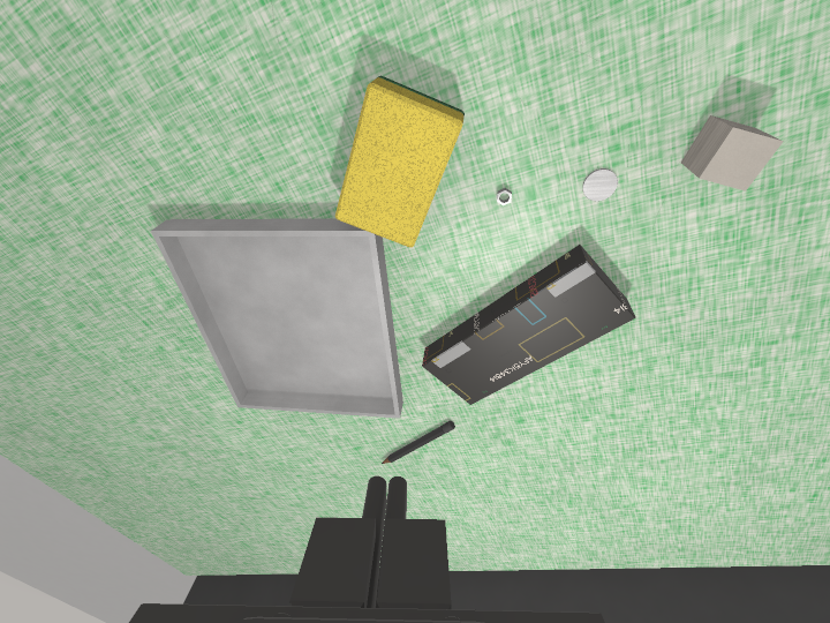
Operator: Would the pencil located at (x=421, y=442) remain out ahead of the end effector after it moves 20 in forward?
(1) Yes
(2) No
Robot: (2)
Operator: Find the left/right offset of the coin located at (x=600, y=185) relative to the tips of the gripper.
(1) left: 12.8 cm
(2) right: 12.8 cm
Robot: (2)
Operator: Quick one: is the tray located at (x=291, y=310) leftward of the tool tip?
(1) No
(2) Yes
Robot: (2)
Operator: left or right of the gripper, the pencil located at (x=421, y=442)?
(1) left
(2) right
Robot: (2)
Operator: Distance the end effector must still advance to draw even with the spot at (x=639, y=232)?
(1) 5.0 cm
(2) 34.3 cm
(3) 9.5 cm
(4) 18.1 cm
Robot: (4)
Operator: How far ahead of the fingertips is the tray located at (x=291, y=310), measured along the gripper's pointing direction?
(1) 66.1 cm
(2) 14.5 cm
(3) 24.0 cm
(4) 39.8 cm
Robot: (3)
